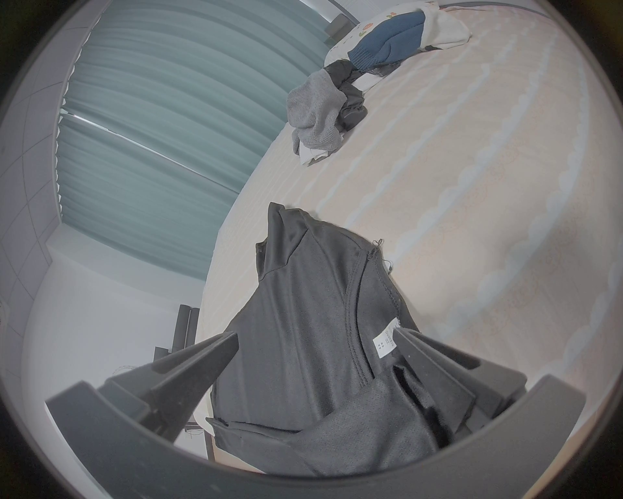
Given pixel (340, 222) and pixel (279, 168), the farther one from the lens is pixel (279, 168).
Given pixel (348, 127) and pixel (322, 272), the farther one from the lens is pixel (348, 127).
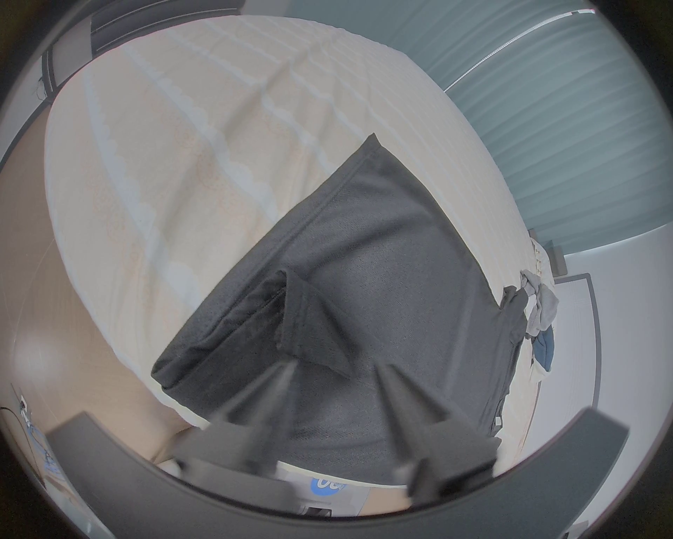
Given pixel (191, 309) and pixel (453, 221), the farther one from the lens is pixel (453, 221).
Given pixel (454, 367) and pixel (356, 387), the farther one from the lens is pixel (454, 367).
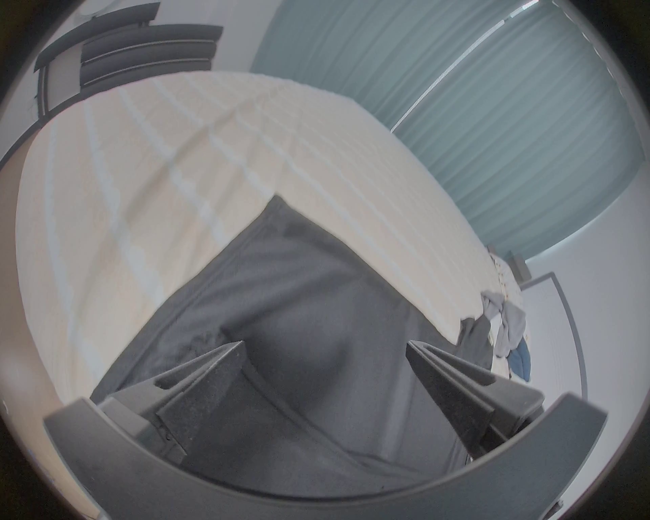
Given pixel (374, 233) and pixel (392, 161), the farther one from the lens is pixel (392, 161).
Given pixel (374, 397) and pixel (447, 267), the farther one from the lens is pixel (447, 267).
